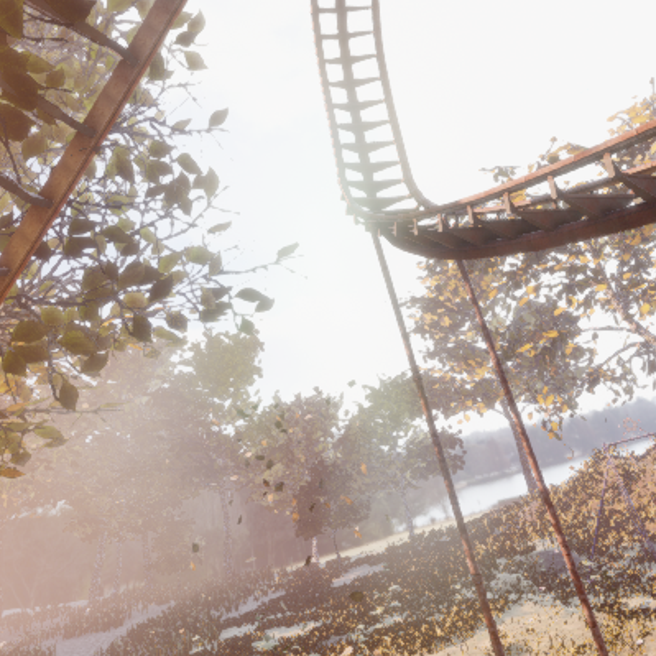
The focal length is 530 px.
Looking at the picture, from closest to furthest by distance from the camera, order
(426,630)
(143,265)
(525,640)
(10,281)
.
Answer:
(10,281)
(143,265)
(525,640)
(426,630)

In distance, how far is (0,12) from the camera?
14.6 ft

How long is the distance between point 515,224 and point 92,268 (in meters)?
7.82

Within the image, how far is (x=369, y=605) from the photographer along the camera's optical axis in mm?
31040

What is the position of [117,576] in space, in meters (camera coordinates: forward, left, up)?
(75.33, 28.11, -32.32)

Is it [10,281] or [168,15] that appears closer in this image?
[168,15]

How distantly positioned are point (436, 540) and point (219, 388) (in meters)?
27.4

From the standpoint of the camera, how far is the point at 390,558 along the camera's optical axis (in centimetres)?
4840

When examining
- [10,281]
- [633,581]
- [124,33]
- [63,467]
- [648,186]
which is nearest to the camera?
[10,281]

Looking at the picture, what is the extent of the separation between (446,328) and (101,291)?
63.3 metres

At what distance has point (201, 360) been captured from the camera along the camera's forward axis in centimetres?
6124

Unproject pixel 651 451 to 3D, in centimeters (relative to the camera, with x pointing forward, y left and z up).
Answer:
(4427, -2613, -956)

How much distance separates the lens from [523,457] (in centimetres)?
6656

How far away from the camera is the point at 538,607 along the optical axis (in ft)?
76.1

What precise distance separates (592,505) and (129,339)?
42.4 m

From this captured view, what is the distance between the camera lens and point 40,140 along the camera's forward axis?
7.77 m

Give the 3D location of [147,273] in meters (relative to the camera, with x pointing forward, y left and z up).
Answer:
(8.92, 3.09, 0.98)

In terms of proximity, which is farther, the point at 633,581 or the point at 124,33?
the point at 633,581

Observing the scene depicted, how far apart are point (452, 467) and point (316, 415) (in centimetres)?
1883

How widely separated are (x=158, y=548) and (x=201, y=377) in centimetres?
1902

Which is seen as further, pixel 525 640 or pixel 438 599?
pixel 438 599

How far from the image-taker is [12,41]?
7.37m

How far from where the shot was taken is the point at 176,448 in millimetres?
59949
